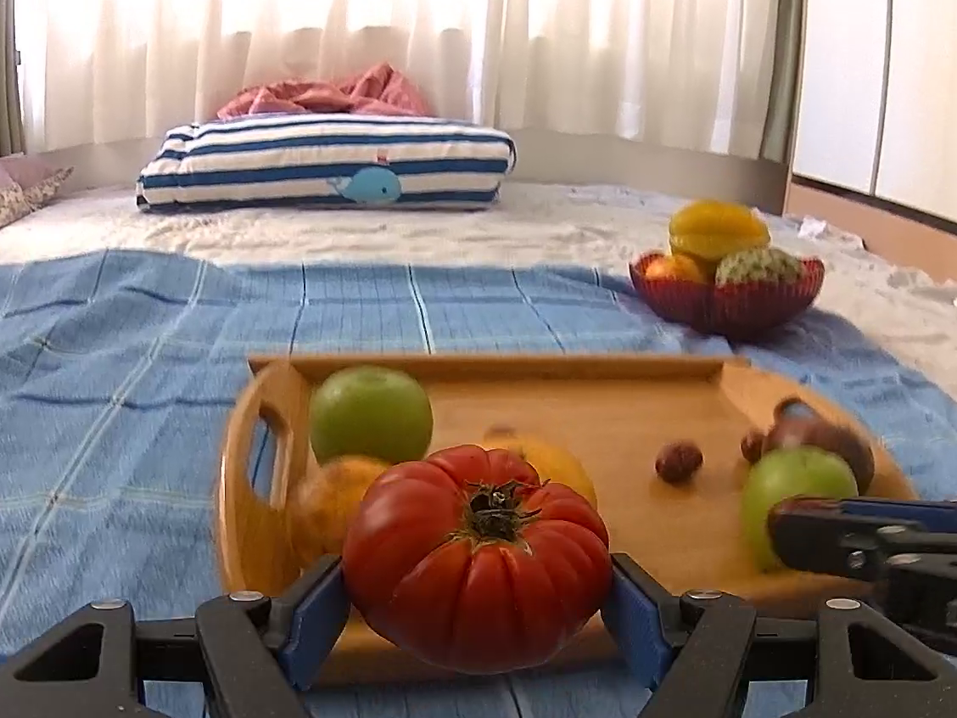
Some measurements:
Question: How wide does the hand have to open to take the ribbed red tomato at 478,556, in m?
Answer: I'd say 0.057 m.

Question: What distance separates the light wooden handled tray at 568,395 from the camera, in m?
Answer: It's roughly 0.426 m from the lens.

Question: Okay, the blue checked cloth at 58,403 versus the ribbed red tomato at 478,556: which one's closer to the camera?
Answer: The ribbed red tomato, I think.

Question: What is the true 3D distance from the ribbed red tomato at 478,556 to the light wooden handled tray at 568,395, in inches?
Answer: Around 12.1 in, point to point.

